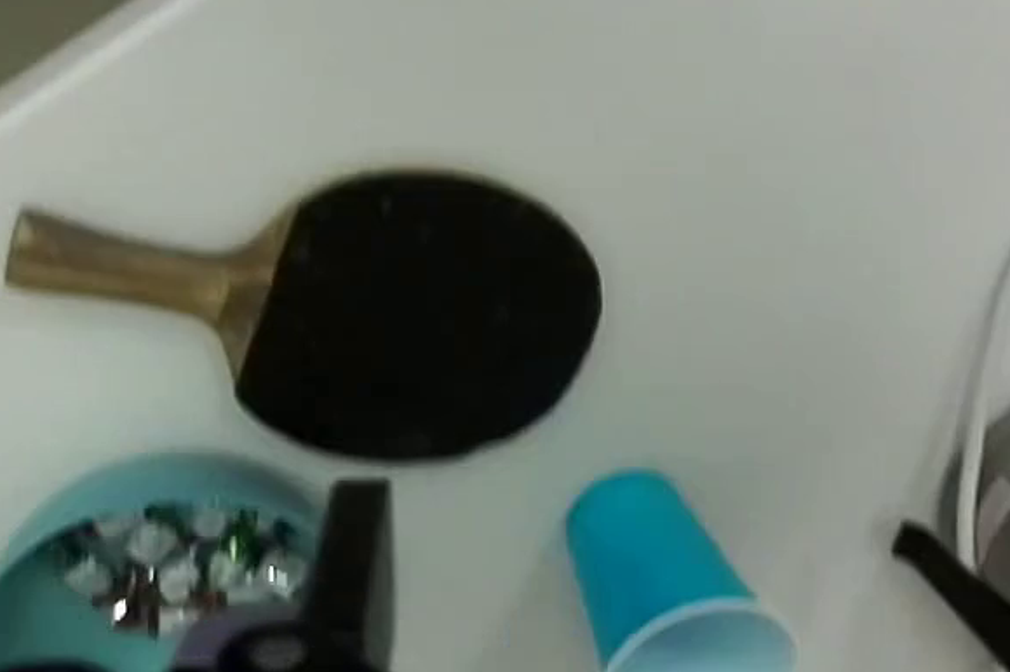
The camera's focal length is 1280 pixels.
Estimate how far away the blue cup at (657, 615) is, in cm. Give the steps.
Actual span ≈ 6.9 cm
Edges: (600, 660), (727, 562)
Span in the image = sqrt((727 - 600)^2 + (660 - 562)^2) = 160 px
Distance from the camera = focal length * actual span / span in the image = 1280 * 6.9 / 160 = 55.2 cm
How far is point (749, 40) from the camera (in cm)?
49.8
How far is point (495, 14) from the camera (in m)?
0.468
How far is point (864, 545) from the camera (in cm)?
69.5
